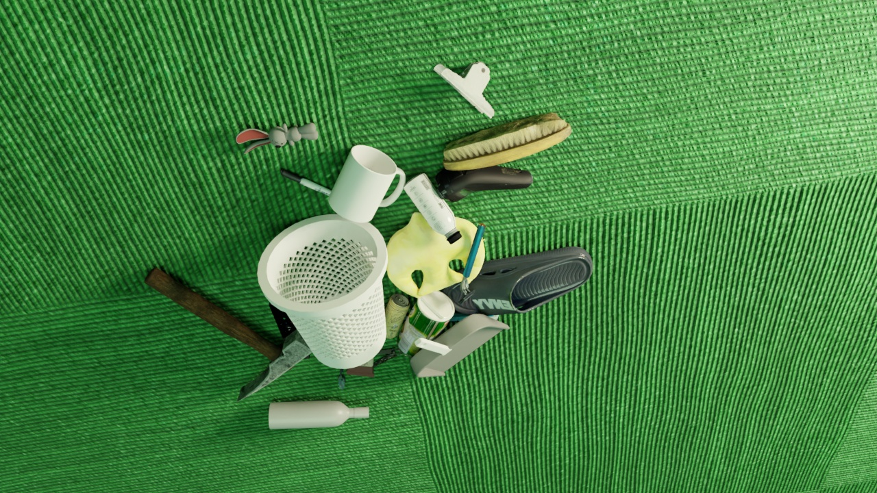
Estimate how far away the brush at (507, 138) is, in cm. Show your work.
Edges: (443, 162), (570, 126)
Real size across the line of sight ≈ 19.5 cm
Size in the image = √((570 − 443)² + (162 − 126)²) = 132 px
Focal length ≈ 630 px
Distance from the camera = focal length × real size ÷ size in the image = 630 × 19.5 ÷ 132 = 93.1 cm
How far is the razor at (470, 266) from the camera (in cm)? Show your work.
Edges: (479, 224), (463, 301)
Real size across the line of sight ≈ 12.8 cm
Size in the image = √((479 − 463)² + (301 − 224)²) = 79 px
Distance from the camera = focal length × real size ÷ size in the image = 630 × 12.8 ÷ 79 = 102.1 cm
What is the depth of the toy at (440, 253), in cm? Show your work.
Edges: (387, 254), (485, 254)
Real size across the line of sight ≈ 16.1 cm
Size in the image = 485 − 387 = 98 px
Distance from the camera = focal length × real size ÷ size in the image = 630 × 16.1 ÷ 98 = 103.5 cm
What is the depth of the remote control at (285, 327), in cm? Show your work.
Edges: (268, 303), (285, 345)
Real size across the line of sight ≈ 8.3 cm
Size in the image = √((285 − 268)² + (345 − 303)²) = 45 px
Distance from the camera = focal length × real size ÷ size in the image = 630 × 8.3 ÷ 45 = 116.2 cm
